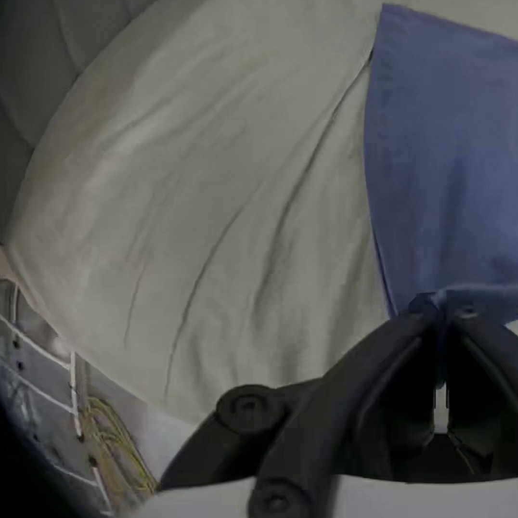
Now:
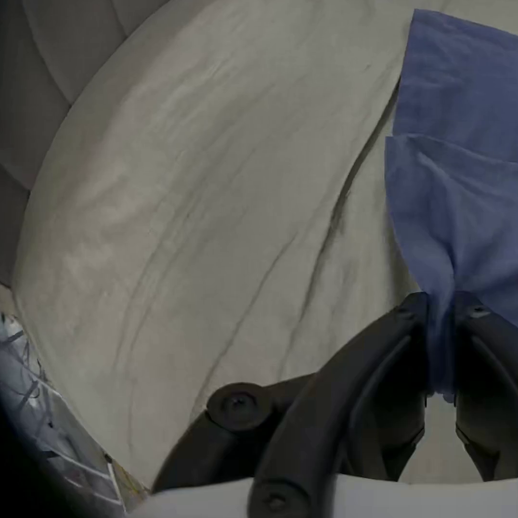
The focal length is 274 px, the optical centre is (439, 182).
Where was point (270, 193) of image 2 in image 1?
[285, 112]
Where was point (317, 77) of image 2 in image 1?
[314, 45]
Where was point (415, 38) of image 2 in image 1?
[383, 26]
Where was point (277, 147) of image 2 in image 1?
[288, 86]
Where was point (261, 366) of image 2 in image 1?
[271, 224]
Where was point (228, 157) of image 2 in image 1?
[249, 92]
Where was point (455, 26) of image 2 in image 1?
[414, 16]
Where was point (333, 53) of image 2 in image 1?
[324, 30]
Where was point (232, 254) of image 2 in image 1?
[254, 150]
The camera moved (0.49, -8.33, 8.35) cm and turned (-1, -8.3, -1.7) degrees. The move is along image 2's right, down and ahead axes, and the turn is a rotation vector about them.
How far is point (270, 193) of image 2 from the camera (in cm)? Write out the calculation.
Same point in image 1: (285, 112)
Lens distortion: too large to triangulate
Depth by eye: about 16.7 cm
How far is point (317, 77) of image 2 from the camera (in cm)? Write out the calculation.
Same point in image 1: (314, 45)
Lens distortion: too large to triangulate
Depth by eye: about 22.4 cm
